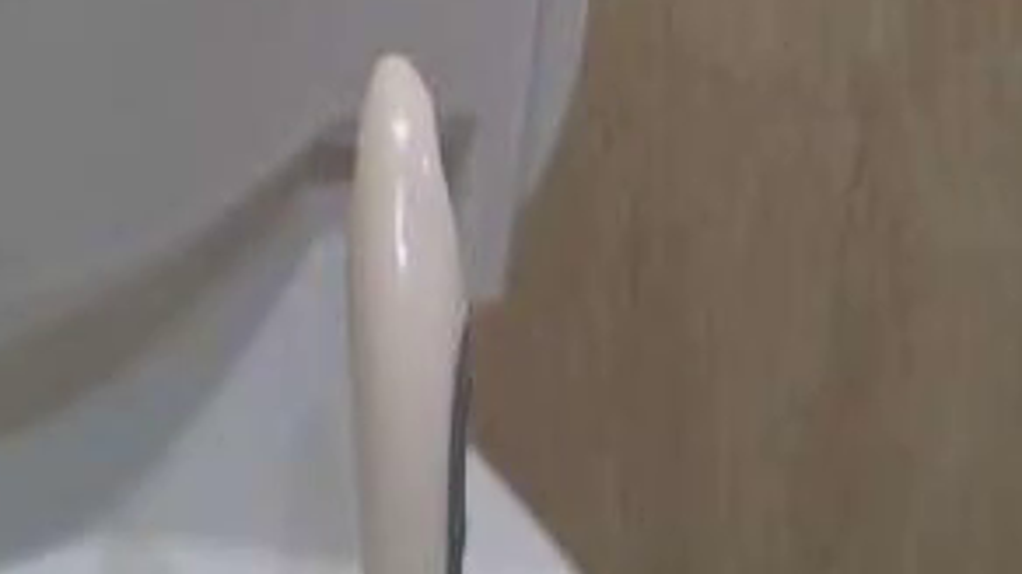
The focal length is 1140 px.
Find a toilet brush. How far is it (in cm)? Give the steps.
Location: (407, 428)
Edges: (353, 442), (462, 439)
Size in pixels = √((462 − 353)² + (442 − 439)²) = 109 px
True size ≈ 1.9 cm
Depth = focal length × true size / size in pixels = 1140 × 1.9 / 109 = 19.9 cm
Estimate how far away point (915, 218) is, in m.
0.535
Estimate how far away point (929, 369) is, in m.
0.537
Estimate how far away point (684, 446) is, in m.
0.623
